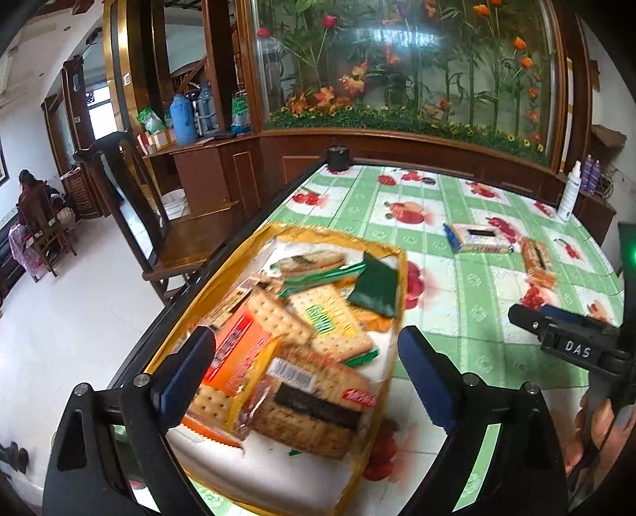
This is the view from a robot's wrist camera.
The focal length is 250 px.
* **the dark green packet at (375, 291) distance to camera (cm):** 24
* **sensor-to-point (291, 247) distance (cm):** 33
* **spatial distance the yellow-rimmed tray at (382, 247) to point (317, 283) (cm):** 10
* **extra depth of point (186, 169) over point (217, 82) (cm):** 28
